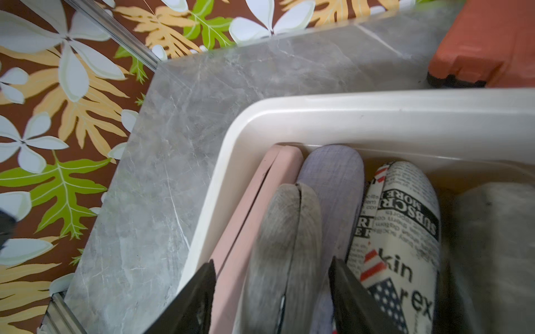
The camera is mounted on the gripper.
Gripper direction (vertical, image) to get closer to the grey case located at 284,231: up.
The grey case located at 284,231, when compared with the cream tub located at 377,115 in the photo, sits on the left.
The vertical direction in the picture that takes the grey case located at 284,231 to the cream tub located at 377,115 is up.
